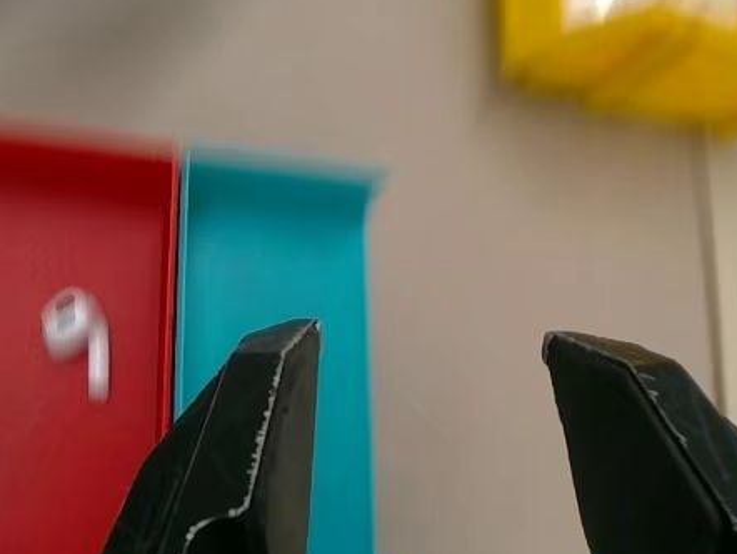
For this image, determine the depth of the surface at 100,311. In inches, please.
8.3 inches
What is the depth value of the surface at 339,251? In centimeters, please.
24.9 centimeters
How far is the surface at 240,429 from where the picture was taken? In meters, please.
0.066 meters
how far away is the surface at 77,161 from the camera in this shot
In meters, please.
0.213 meters
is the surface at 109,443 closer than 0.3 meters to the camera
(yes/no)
Yes
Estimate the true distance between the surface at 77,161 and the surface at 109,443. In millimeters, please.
90 millimeters
